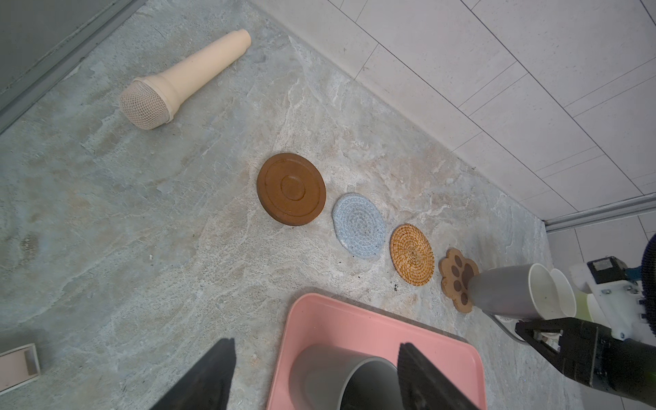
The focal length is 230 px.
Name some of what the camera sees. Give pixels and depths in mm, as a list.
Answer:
- paw-shaped coaster (456, 274): 456 mm
- tall dark grey mug (340, 376): 198 mm

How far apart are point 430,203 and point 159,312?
0.496 meters

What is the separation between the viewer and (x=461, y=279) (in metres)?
0.458

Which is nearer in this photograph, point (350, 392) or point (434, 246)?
point (350, 392)

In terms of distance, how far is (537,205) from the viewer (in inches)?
28.67

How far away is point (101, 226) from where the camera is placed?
0.239 meters

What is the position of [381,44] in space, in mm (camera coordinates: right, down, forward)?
(130, -328, 472)

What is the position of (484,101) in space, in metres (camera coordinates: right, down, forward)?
(0.376, -0.239, 0.518)

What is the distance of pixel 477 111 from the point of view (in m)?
0.539

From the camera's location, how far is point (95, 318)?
21.5 cm

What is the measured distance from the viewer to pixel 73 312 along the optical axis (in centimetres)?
21.1

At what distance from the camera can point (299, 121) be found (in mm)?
403

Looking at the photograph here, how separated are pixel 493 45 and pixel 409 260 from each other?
1.349ft

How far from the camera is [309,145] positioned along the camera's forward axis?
396 mm

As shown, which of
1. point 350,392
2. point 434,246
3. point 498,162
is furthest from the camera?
point 498,162

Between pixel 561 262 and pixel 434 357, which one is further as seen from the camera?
pixel 561 262

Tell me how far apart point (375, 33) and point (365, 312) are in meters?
0.490

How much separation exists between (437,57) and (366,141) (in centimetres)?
21.8
